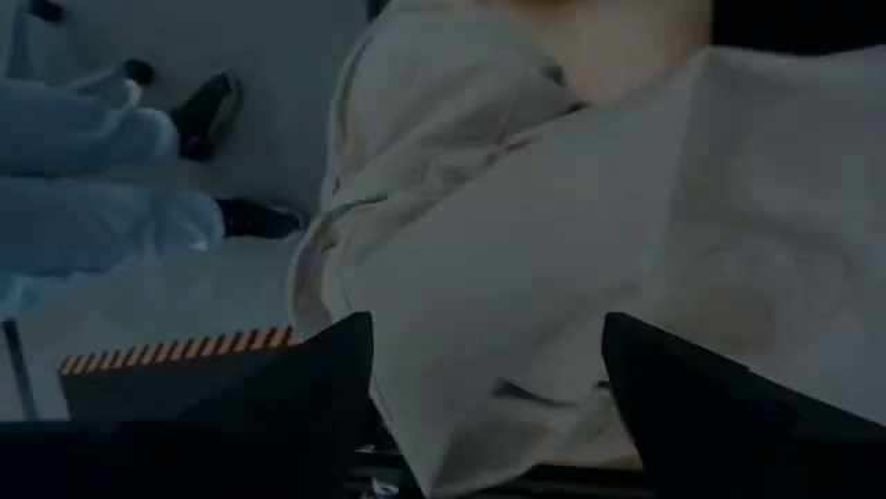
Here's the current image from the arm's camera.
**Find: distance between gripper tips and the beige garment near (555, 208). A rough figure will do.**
about 4 centimeters

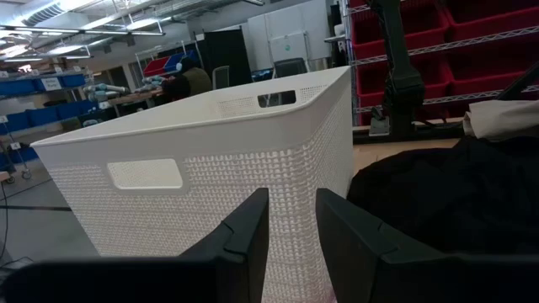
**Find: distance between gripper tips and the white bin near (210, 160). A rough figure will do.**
about 8 centimeters

